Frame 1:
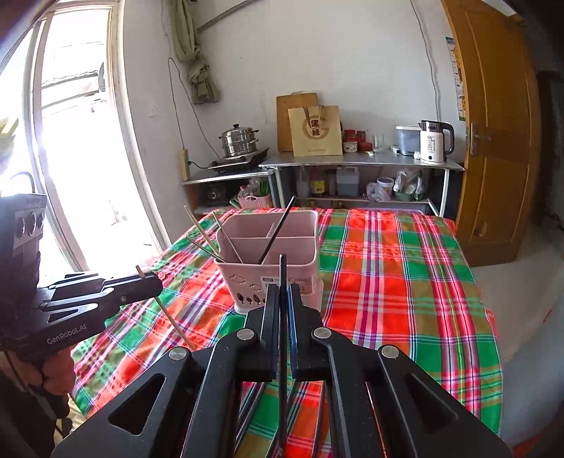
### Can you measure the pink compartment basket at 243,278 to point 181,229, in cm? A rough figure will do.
141 cm

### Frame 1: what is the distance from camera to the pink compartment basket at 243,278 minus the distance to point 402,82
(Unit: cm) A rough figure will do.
-73 cm

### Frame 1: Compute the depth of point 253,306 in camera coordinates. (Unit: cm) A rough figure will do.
34 cm

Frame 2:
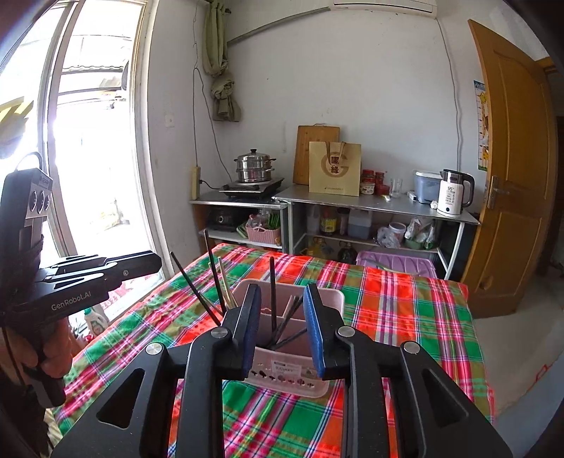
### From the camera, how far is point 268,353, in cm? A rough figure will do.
23 cm

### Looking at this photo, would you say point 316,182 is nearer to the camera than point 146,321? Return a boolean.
false

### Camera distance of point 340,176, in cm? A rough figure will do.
123 cm

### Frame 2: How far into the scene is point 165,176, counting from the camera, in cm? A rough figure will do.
123 cm

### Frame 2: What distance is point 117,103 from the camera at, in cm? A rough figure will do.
184 cm

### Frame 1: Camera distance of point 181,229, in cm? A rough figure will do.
153 cm

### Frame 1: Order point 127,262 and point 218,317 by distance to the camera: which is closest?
point 218,317

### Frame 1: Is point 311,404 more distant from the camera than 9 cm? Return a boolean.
true

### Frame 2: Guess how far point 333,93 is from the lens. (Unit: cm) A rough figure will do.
126 cm

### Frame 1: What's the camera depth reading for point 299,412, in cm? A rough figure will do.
20 cm

